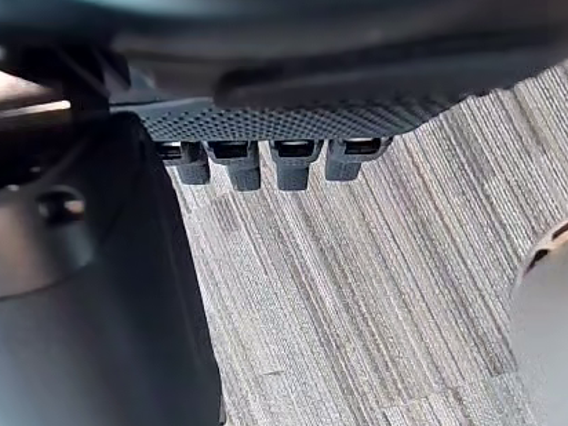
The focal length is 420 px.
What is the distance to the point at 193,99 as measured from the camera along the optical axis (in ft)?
0.23

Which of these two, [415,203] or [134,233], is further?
[415,203]

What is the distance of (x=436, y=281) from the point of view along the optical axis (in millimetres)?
519

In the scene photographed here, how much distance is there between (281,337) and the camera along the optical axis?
584mm

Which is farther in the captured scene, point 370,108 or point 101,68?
point 370,108

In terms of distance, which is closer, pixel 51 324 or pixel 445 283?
pixel 51 324

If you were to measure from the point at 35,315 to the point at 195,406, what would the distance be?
3.7cm

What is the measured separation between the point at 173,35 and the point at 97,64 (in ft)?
0.04

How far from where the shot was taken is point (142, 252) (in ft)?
0.20

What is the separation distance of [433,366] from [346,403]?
125 millimetres

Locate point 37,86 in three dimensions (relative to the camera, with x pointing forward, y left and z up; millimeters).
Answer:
(51, 30, 16)

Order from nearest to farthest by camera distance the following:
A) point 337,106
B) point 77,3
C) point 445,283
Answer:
point 77,3
point 337,106
point 445,283

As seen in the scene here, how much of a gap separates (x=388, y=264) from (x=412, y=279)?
34 mm

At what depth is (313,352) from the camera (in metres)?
0.57

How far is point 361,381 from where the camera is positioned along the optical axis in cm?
54.6

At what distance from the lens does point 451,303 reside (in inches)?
20.14

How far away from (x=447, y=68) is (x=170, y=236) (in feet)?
0.16

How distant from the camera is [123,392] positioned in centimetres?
5.7

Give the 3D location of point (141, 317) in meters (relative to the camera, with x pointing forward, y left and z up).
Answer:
(0.060, 0.021, -0.016)

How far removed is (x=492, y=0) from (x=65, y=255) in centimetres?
5.9

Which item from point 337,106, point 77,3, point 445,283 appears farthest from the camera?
point 445,283

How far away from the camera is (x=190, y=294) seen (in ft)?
0.25

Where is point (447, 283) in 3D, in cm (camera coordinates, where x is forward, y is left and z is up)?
(51.4, -19.6, -8.5)
